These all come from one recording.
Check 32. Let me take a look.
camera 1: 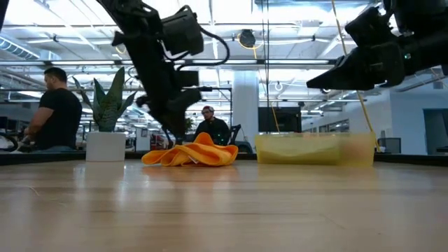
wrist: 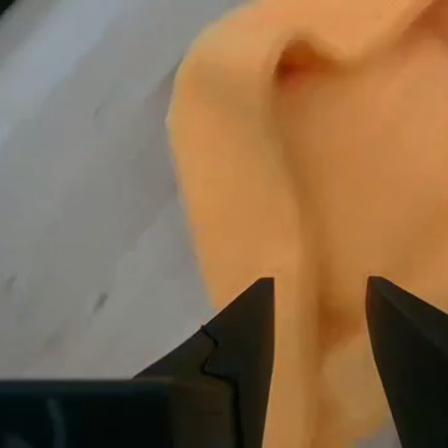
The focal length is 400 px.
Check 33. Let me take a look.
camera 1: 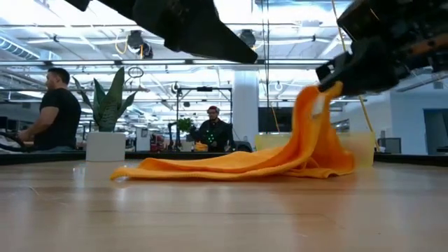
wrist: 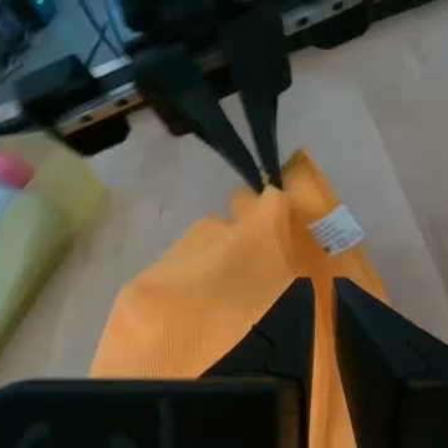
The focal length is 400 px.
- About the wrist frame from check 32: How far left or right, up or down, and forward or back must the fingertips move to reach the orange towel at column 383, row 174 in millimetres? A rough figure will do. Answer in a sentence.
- In gripper coordinates, the offset from the fingertips to the orange towel at column 383, row 174 is 24 millimetres right, 25 millimetres up and 40 millimetres forward.
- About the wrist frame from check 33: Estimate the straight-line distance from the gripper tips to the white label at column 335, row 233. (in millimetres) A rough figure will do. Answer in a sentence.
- The Euclidean distance from the gripper fingertips to the white label at column 335, row 233 is 64 millimetres.
